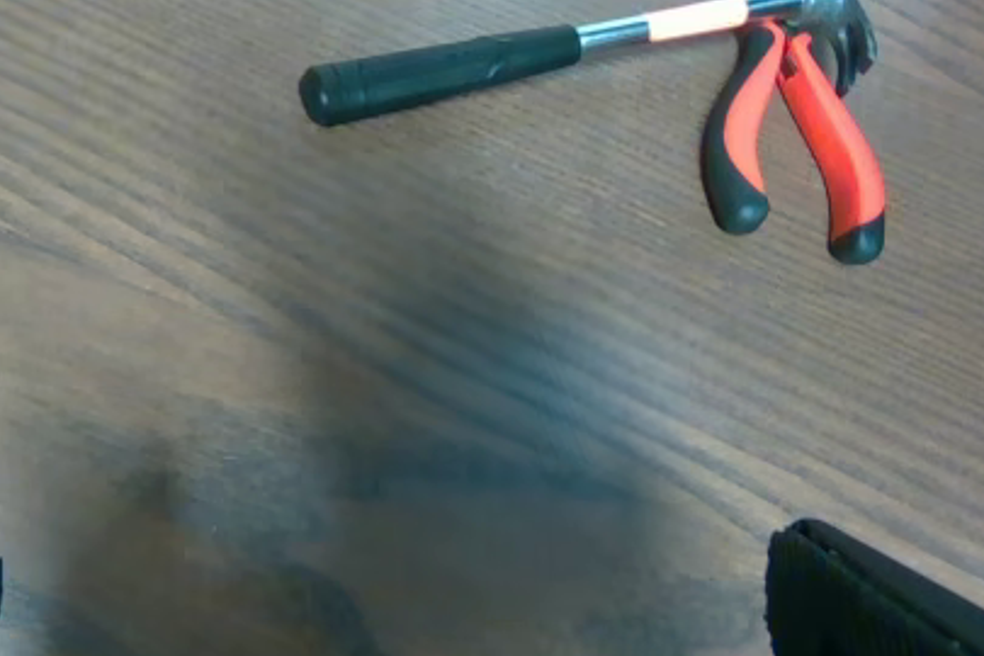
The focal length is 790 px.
What 3D move, in the hand's own frame, puts the fingertips on the red-handled pliers? No need to be exact. Tell me briefly.
The fingertips need to go 12cm right, 3cm up and 18cm forward.
